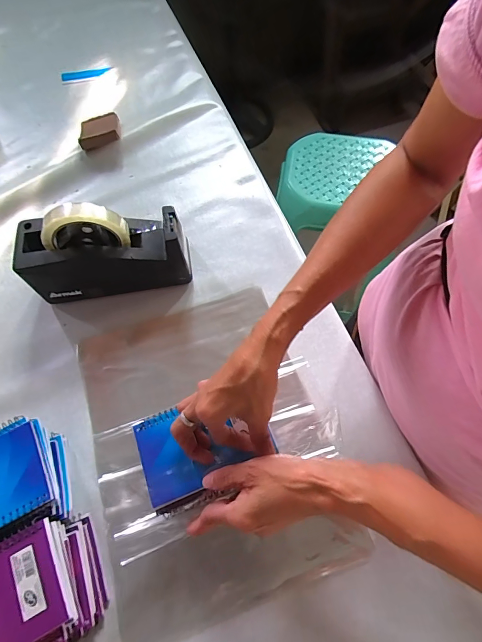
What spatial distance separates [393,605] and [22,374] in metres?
0.483

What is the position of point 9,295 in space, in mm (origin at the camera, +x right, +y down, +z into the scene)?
(-331, -37, 502)

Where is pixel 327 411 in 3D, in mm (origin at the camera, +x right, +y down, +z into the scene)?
(104, 109, 430)

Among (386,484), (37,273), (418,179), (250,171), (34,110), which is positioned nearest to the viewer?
(386,484)

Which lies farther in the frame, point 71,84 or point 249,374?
point 71,84

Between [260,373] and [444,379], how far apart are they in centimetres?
16.7

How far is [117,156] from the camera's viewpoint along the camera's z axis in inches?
23.37

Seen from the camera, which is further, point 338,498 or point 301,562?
point 301,562

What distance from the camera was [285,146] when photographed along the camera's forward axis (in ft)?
6.097

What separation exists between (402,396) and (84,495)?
0.360 metres

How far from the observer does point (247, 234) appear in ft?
1.776

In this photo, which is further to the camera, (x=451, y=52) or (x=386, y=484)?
(x=386, y=484)

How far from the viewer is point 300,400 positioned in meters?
0.436

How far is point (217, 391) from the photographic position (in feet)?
0.974

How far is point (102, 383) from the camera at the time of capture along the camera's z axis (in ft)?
1.451

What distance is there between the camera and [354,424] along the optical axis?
425 millimetres

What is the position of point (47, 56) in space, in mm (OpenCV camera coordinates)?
(-435, -595, 779)

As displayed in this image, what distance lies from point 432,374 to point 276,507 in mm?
181

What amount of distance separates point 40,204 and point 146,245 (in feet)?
0.833

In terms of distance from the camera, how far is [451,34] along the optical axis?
0.732ft

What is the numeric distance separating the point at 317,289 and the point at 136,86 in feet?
2.132

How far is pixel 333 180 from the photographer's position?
904mm

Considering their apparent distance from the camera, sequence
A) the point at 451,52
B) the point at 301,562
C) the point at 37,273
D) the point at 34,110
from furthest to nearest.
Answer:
the point at 34,110
the point at 37,273
the point at 301,562
the point at 451,52
